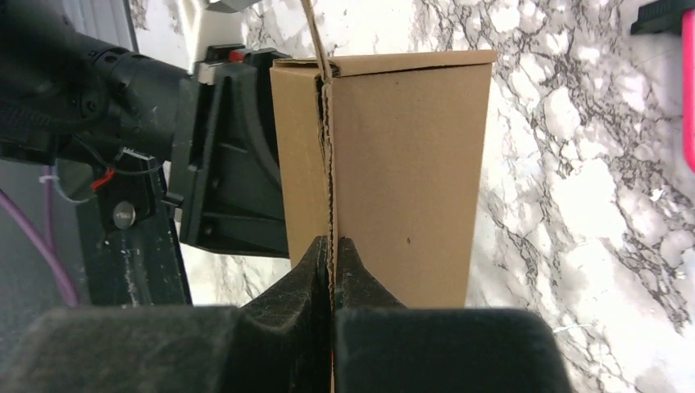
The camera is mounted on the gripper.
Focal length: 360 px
the box wall at (393,164) depth value: 15.3 centimetres
point-to-point distance point (401,188)–the box wall at (393,164): 1.3 centimetres
point (520,291) observed depth: 26.4 centimetres
